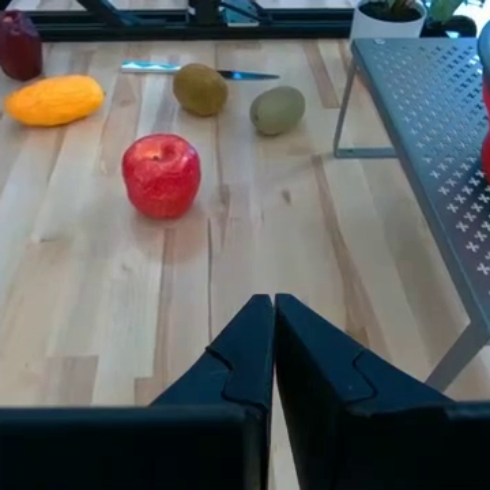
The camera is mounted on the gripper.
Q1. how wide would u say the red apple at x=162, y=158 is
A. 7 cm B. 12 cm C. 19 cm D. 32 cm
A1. A

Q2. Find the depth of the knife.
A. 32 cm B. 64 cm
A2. B

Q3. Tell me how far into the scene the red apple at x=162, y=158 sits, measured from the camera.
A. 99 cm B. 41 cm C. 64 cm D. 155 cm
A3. B

